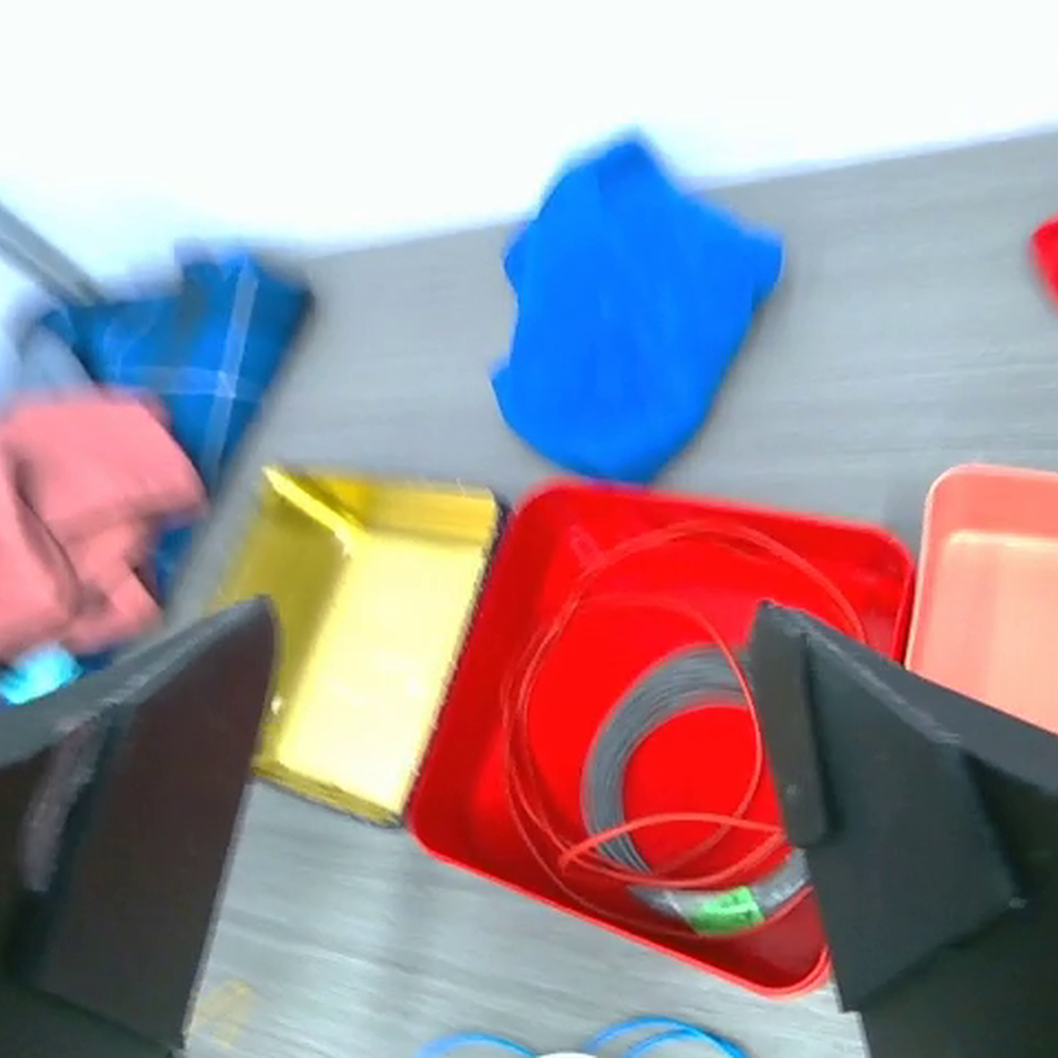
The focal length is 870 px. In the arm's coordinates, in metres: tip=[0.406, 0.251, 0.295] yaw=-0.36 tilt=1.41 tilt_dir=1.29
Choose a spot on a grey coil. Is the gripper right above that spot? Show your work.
Grey coil: pixel (695, 677)
Spot straight below the gripper: (791, 858)
Error right in the image ≈ -0.032 m
Error up in the image ≈ 0.081 m
Image right, in the arm's axes = (cos(yaw), sin(yaw)) = (cos(-0.36), sin(-0.36)) = (0.936, -0.352)
Image up, in the arm's axes = (-sin(yaw), cos(yaw)) = (0.352, 0.936)
Move = error right * image right + error up * image up = -0.032 * (0.936, -0.352) + 0.081 * (0.352, 0.936) = (-0.001, 0.087) m
Target = tip + move = (0.406, 0.251) + (-0.001, 0.087) = (0.405, 0.338) m
Distance to move = sqrt((-0.001)^2 + 0.087^2) = 0.087 m
Lined up (within 0.02 m)? 0.087 >= 0.02, so no
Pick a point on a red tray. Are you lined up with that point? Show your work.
Red tray: pixel (563, 527)
Spot straight below the gripper: (791, 858)
Error right in the image ≈ -0.092 m
Error up in the image ≈ 0.171 m
Image right, in the arm's axes = (cos(yaw), sin(yaw)) = (cos(-0.36), sin(-0.36)) = (0.936, -0.352)
Image up, in the arm's axes = (-sin(yaw), cos(yaw)) = (0.352, 0.936)
Move = error right * image right + error up * image up = -0.092 * (0.936, -0.352) + 0.171 * (0.352, 0.936) = (-0.026, 0.192) m
Target = tip + move = (0.406, 0.251) + (-0.026, 0.192) = (0.380, 0.443) m
Distance to move = sqrt((-0.026)^2 + 0.192^2) = 0.194 m
Lined up (within 0.02 m)? 0.194 >= 0.02, so no
